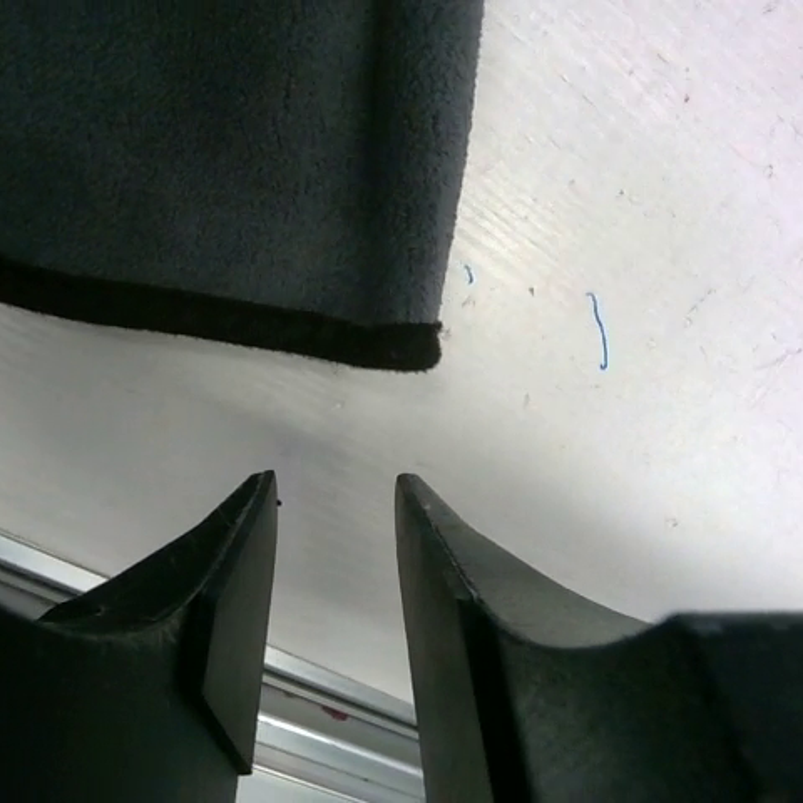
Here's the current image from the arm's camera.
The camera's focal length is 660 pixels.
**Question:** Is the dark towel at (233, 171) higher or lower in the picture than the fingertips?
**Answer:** Higher.

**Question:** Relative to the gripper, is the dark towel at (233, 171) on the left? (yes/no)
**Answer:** Yes.

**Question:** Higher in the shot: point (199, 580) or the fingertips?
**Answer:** The fingertips.

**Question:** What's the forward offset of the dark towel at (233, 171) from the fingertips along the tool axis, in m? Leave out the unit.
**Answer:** 0.060

